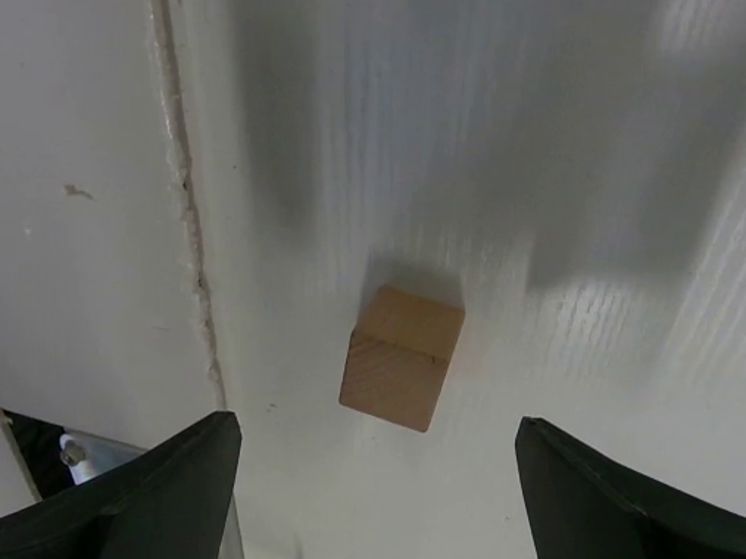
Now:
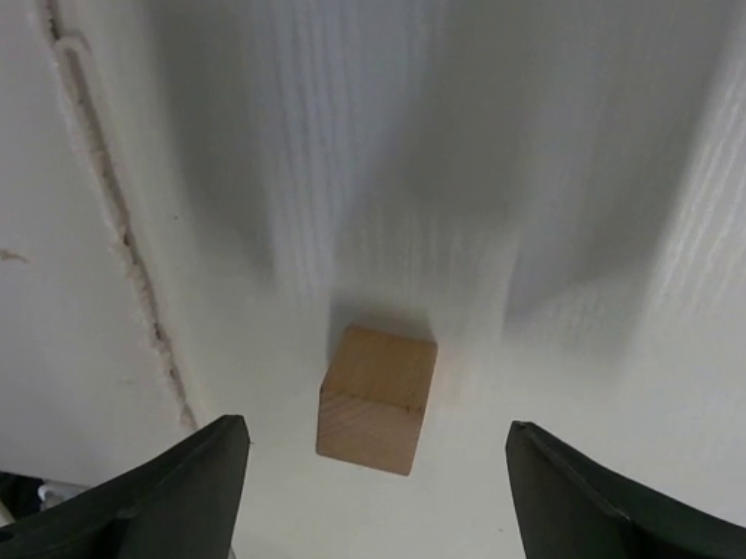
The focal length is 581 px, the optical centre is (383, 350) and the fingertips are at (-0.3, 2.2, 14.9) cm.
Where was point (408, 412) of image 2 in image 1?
[433, 362]
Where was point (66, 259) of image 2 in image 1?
[127, 197]
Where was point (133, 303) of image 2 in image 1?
[182, 247]
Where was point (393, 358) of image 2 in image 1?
[423, 314]
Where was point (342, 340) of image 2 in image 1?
[374, 298]
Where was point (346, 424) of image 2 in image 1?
[372, 371]
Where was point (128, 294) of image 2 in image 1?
[179, 237]
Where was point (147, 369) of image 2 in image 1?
[186, 315]
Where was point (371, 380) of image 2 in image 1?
[401, 329]
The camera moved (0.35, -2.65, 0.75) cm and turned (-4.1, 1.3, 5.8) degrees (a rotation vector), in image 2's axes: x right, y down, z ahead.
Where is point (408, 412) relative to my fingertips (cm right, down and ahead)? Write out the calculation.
Same point in image 1: (433, 362)
Lens distortion: small
With the camera's turn undone = (433, 362) rotated by (4.1, -1.3, -5.8) degrees = (419, 316)
Shift in y = 316 - 412 = -96 px
Pixels from centre = 316 - 350 = -34 px
Depth = (focal length · move down - pixels from centre · move ahead) / shift = (581 · (-2.65) - (-34) · 0.75) / (-96) = (-1539.65 - (-25.5)) / (-96) = -1514.15 / (-96) = 15.8 cm
Right of the camera = (x - centre x) · depth / focal length = (408 - 383) · 15.8 / 581 = 0.7 cm
Down from the camera = (y - centre y) · depth / focal length = (412 - 350) · 15.8 / 581 = 1.7 cm
Offset = (right, down, depth) - fingertips = (0.7, 1.7, 15.8) - (-0.3, 2.2, 14.9) = (1.0, -0.5, 0.9) cm
Would the fingertips close on that exact spot? maybe
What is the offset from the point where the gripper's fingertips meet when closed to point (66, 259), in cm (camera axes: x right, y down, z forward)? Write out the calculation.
Same point in image 1: (127, 197)
Lens distortion: small
With the camera's turn undone = (127, 197) rotated by (4.1, -1.3, -5.8) degrees = (89, 178)
Shift in y = 178 - 259 = -81 px
Pixels from centre = 178 - 350 = -172 px
Depth = (focal length · move down - pixels from centre · move ahead) / shift = (581 · (-2.65) - (-172) · 0.75) / (-81) = (-1539.65 - (-129)) / (-81) = -1410.65 / (-81) = 17.4 cm
Right of the camera = (x - centre x) · depth / focal length = (66 - 383) · 17.4 / 581 = -9.5 cm
Down from the camera = (y - centre y) · depth / focal length = (259 - 350) · 17.4 / 581 = -2.7 cm
Offset = (right, down, depth) - fingertips = (-9.5, -2.7, 17.4) - (-0.3, 2.2, 14.9) = (-9.2, -4.9, 2.5) cm
Would the fingertips close on that exact spot? no
